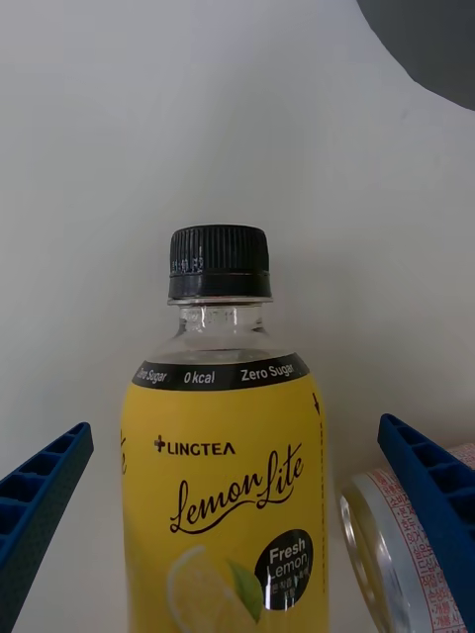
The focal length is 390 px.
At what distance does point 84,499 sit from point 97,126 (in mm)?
148

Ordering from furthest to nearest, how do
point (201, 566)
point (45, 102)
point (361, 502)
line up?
1. point (45, 102)
2. point (361, 502)
3. point (201, 566)

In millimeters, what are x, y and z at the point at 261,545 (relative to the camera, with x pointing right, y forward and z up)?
(6, 94, -56)

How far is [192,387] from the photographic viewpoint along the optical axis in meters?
0.097

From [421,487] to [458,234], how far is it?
0.102 meters

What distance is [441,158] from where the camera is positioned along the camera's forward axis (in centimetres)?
15.5

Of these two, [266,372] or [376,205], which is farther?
[376,205]

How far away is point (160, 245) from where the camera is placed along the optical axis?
0.152m

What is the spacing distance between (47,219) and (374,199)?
0.129 metres

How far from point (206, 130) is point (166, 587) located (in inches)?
5.98

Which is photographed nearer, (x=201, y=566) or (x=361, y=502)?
(x=201, y=566)

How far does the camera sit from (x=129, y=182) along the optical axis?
15.1 centimetres

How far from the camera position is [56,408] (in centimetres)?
15.2

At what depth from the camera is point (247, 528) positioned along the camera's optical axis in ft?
0.306

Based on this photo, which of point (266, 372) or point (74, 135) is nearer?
point (266, 372)

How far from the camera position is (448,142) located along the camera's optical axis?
15.5 cm

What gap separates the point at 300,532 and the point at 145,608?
0.044 metres

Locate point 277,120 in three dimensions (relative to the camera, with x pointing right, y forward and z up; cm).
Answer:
(1.6, 15.3, 7.8)

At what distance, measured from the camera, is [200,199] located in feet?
0.499

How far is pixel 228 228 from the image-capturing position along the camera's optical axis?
109 mm

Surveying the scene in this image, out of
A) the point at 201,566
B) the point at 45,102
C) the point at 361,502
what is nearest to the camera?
the point at 201,566

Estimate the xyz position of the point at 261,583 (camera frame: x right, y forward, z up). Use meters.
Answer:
(0.006, 0.094, -0.065)

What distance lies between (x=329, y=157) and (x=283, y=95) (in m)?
0.030
